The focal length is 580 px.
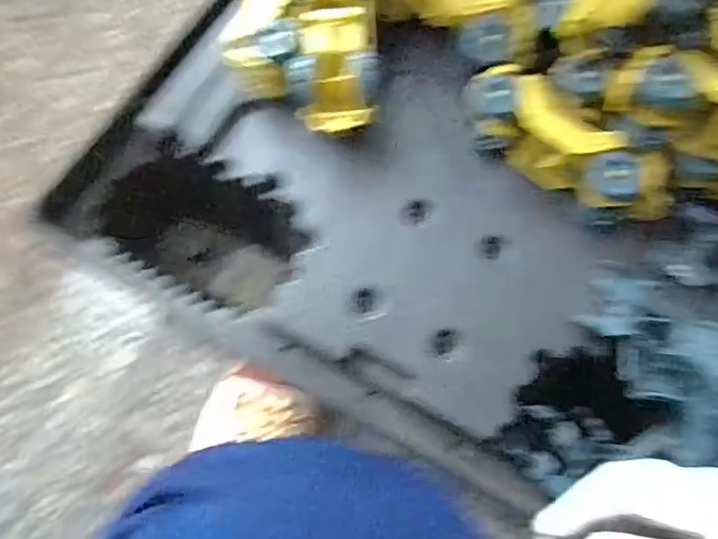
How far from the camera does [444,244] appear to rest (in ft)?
1.556

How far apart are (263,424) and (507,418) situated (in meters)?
0.207

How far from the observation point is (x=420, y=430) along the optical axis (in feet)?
1.508

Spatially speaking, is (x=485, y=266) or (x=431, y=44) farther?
(x=431, y=44)

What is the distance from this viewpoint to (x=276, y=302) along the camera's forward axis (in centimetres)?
48.5

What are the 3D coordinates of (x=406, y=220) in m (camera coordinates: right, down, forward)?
(0.042, -0.042, 0.483)

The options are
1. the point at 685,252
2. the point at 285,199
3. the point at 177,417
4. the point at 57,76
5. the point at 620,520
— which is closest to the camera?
the point at 620,520

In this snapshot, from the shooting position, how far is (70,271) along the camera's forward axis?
0.625m

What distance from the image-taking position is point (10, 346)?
620 millimetres

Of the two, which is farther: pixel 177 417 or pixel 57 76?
pixel 57 76

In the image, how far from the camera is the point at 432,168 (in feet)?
1.633

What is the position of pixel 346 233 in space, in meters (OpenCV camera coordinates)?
(-0.008, -0.030, 0.481)

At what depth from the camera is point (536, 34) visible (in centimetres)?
45.7

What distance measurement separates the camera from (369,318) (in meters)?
0.456

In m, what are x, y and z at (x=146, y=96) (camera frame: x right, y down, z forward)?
(-0.191, -0.159, 0.544)

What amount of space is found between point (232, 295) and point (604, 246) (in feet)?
1.262

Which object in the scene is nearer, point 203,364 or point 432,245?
point 432,245

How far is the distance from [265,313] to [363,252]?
96mm

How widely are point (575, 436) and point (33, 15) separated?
0.773m

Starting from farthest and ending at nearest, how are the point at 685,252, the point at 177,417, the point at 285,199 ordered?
the point at 177,417
the point at 285,199
the point at 685,252

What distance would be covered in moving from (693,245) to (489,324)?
0.172m

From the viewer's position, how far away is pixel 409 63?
1.750ft

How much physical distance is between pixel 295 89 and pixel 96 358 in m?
0.338
